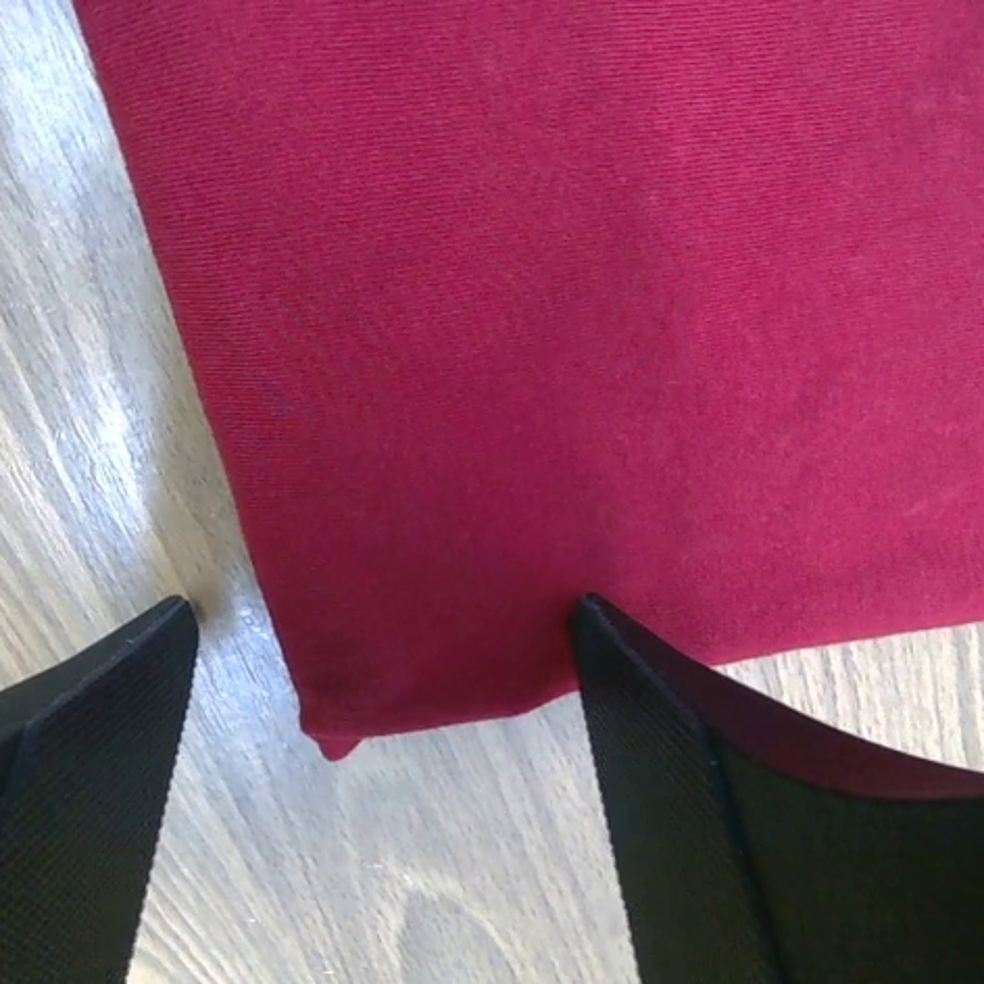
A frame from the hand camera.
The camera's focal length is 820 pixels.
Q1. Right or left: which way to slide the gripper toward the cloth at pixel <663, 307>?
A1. Confirmed: right.

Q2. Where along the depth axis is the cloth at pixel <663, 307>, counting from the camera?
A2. The cloth at pixel <663, 307> sits about 13.1 cm away.

